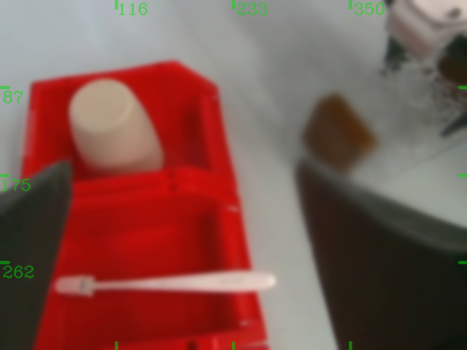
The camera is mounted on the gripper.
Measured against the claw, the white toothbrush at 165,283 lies left.
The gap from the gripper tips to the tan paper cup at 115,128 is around 19 centimetres.
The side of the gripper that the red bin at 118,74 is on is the left.
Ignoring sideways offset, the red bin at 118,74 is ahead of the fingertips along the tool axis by 20 centimetres.
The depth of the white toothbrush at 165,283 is 30 centimetres.
